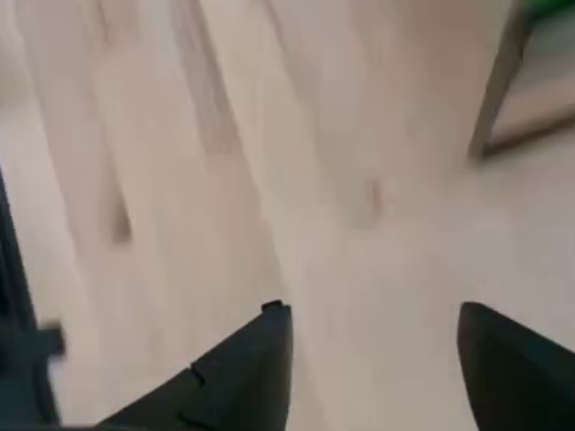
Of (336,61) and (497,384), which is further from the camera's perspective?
(336,61)

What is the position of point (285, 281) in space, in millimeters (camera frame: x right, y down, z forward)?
(0, 43, 328)

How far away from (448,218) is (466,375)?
0.216m

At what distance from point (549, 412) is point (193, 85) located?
334 millimetres

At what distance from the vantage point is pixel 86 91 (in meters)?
0.386

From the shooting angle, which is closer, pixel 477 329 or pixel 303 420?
pixel 477 329

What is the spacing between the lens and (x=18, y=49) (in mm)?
408

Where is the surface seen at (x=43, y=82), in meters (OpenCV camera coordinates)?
(-0.184, -0.100, 0.399)

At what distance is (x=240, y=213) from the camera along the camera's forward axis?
0.342 metres

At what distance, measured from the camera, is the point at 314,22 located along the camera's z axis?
34.0 centimetres

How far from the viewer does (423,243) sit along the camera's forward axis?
30.4cm

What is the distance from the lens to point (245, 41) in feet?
1.160

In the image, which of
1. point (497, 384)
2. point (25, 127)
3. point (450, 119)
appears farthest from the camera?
point (25, 127)

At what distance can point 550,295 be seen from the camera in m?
0.280

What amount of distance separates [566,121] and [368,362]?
187mm

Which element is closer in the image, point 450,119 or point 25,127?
point 450,119

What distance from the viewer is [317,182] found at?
1.079ft

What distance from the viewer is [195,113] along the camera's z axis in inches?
14.13

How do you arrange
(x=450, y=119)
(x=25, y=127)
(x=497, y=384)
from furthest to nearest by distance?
(x=25, y=127)
(x=450, y=119)
(x=497, y=384)

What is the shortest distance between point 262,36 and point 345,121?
3.34 inches

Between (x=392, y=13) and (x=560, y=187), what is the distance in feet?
0.496

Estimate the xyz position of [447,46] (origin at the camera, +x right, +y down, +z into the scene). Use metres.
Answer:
(0.100, -0.105, 0.312)

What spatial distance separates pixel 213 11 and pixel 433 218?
210 mm
